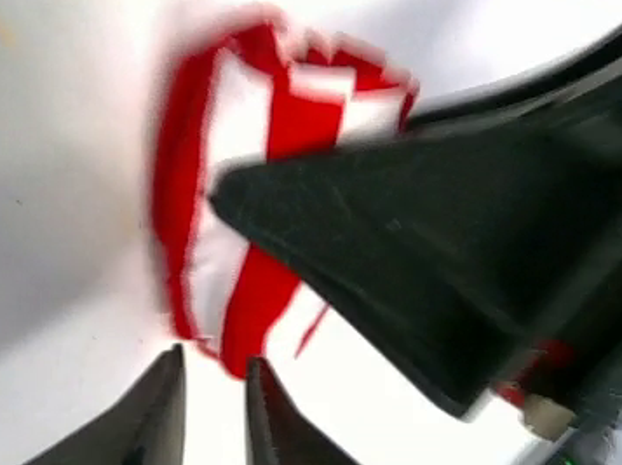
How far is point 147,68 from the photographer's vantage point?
0.190 meters

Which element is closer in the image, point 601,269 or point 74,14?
point 601,269

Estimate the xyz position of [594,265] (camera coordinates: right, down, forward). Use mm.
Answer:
(56, 7, 142)

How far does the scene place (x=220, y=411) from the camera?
0.785 ft

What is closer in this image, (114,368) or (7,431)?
(7,431)

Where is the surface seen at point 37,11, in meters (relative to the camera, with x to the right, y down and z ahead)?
(-0.067, -0.054, 0.164)

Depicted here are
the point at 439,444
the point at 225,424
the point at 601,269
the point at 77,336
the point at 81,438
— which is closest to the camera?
the point at 81,438

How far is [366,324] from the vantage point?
0.171m

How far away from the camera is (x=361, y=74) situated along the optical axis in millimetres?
176

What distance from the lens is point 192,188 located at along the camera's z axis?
192mm

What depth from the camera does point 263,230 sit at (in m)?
0.179

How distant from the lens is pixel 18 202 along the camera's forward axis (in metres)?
0.169

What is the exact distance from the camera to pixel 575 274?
144mm

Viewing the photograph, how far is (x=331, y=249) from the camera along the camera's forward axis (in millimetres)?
174

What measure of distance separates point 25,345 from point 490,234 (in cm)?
12.3

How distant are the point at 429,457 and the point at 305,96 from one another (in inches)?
10.12

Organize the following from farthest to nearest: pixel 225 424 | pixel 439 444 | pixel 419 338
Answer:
pixel 439 444, pixel 225 424, pixel 419 338

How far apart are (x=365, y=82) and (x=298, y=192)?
0.103 ft

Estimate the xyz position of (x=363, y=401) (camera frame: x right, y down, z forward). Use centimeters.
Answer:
(2.3, 7.6, 30.6)

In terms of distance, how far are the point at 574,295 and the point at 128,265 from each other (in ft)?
0.395

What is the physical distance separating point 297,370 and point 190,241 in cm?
9.1

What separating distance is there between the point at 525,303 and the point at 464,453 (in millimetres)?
269
